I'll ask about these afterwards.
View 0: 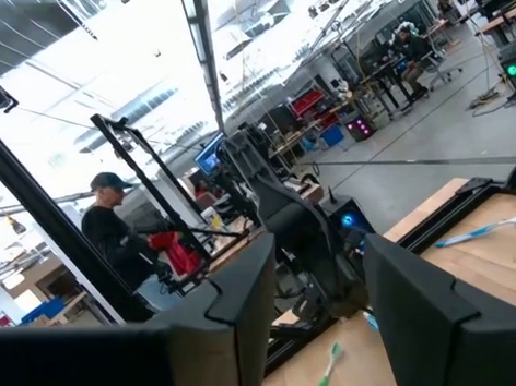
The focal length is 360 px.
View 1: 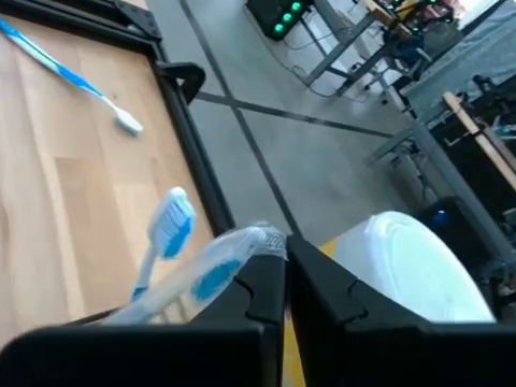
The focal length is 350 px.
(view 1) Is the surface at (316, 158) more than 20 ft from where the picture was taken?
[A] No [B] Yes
[A] No

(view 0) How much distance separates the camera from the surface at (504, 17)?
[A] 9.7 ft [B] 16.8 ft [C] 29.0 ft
[A] 9.7 ft

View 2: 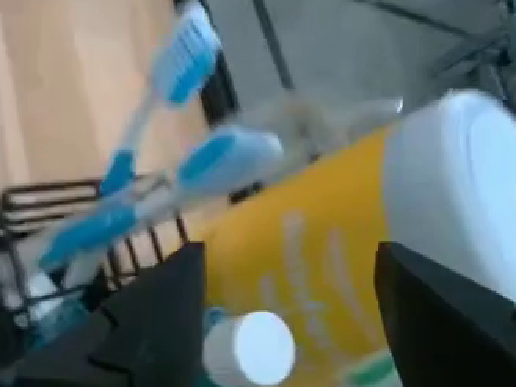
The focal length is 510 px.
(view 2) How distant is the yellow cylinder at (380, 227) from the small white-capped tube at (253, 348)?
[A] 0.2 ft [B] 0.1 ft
[A] 0.2 ft

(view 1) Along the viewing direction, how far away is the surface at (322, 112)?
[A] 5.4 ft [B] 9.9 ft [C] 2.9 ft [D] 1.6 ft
[B] 9.9 ft

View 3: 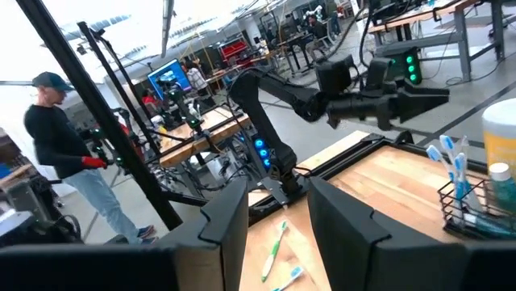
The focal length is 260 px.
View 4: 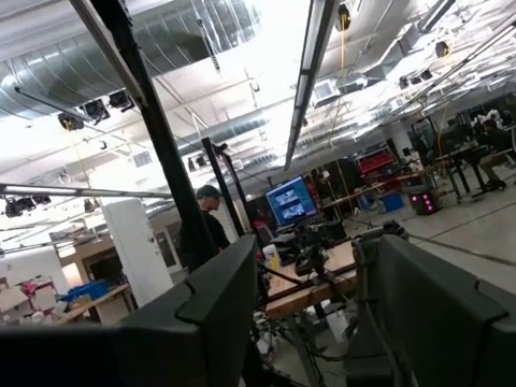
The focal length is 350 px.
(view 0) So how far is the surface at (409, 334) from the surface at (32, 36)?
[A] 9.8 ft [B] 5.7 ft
[A] 9.8 ft

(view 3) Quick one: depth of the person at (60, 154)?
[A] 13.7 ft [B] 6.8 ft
[B] 6.8 ft

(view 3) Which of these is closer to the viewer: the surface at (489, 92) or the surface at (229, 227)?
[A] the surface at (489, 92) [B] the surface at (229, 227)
[B] the surface at (229, 227)

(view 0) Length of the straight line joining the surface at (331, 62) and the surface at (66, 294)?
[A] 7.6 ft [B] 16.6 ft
[B] 16.6 ft

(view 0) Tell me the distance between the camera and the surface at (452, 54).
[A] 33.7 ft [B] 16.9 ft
[B] 16.9 ft

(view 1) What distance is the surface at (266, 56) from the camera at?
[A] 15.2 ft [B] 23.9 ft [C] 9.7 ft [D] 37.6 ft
[C] 9.7 ft

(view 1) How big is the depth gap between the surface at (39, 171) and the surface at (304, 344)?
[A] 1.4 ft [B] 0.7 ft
[B] 0.7 ft

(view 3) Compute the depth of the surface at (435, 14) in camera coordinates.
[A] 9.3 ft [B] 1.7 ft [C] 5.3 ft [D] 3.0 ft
[A] 9.3 ft

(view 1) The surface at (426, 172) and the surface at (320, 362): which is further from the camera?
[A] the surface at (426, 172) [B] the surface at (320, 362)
[A] the surface at (426, 172)

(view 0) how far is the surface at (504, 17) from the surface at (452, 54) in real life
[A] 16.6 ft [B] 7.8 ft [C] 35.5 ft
[B] 7.8 ft

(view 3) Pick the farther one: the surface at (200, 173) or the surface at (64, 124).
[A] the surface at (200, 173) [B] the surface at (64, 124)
[A] the surface at (200, 173)

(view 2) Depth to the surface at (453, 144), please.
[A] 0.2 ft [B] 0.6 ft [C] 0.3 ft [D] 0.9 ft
[B] 0.6 ft

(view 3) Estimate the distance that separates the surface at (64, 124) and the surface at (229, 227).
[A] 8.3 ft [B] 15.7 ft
[A] 8.3 ft

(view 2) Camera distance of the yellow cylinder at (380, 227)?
0.6 ft

